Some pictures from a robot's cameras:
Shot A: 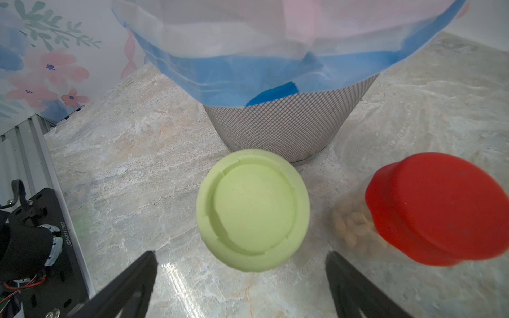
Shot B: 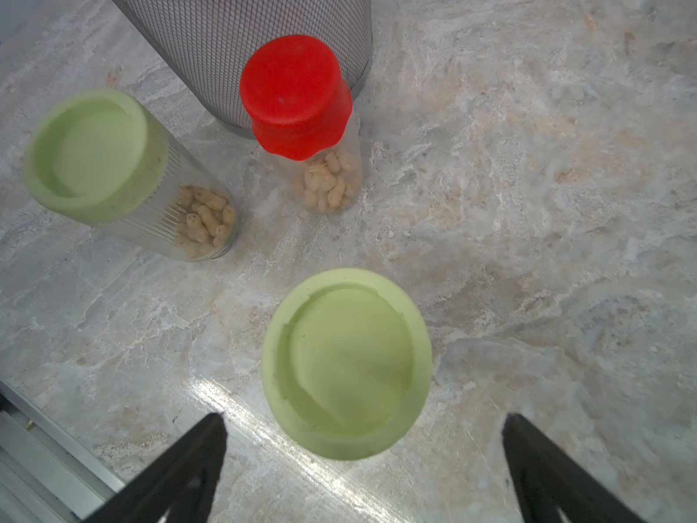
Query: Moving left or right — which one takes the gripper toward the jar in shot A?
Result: right
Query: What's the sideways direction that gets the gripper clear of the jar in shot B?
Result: right
